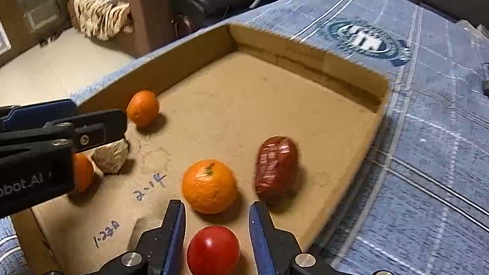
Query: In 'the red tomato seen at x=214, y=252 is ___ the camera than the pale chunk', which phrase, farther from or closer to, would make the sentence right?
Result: closer to
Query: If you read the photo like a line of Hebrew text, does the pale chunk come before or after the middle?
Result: after
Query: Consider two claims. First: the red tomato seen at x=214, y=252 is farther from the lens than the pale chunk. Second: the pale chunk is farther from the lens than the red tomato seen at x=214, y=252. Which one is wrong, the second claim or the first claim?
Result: the first claim
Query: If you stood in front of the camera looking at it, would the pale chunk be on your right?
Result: yes
